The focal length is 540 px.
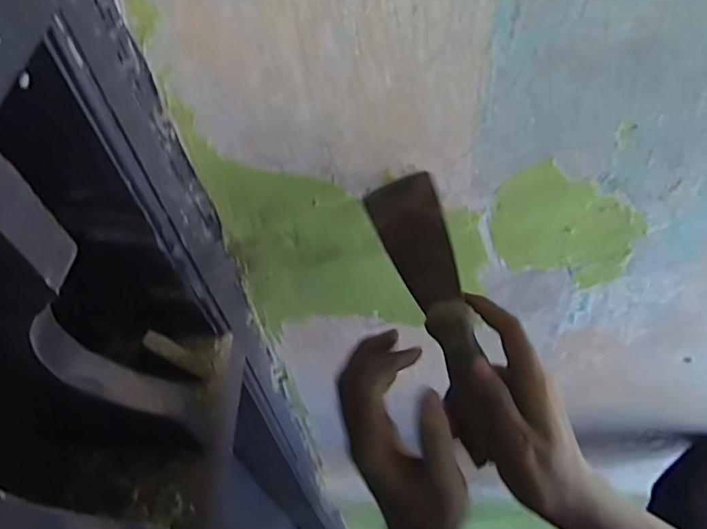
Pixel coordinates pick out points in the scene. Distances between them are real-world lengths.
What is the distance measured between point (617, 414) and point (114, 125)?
2.523ft

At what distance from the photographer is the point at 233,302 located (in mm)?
438

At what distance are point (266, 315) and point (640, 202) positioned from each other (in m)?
0.314

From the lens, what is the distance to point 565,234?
1.259 feet

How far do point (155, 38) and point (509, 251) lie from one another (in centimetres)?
27.5

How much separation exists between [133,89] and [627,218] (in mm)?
320

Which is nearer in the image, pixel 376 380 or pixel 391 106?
pixel 391 106

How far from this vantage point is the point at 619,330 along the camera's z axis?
0.500m

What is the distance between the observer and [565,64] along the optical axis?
0.273 meters

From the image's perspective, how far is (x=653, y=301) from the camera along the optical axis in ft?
1.493

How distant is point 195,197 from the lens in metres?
0.353

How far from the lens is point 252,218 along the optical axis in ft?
1.235

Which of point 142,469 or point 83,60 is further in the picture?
point 142,469

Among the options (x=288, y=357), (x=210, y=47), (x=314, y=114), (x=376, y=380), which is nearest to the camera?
(x=210, y=47)

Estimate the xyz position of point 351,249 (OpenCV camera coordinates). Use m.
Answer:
(-0.001, -0.012, 0.408)

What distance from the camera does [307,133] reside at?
12.42 inches

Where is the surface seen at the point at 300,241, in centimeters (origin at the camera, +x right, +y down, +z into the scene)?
(-3.9, -1.7, 39.8)

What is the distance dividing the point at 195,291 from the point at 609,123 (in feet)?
0.928

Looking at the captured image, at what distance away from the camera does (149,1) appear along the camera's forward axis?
0.251 m

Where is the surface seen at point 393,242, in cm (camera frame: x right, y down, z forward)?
(2.7, -1.5, 35.3)

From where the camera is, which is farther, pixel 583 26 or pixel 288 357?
pixel 288 357

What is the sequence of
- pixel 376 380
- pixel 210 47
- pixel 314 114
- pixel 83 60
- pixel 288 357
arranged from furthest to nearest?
pixel 288 357
pixel 376 380
pixel 314 114
pixel 210 47
pixel 83 60

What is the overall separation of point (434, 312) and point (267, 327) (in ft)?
0.676
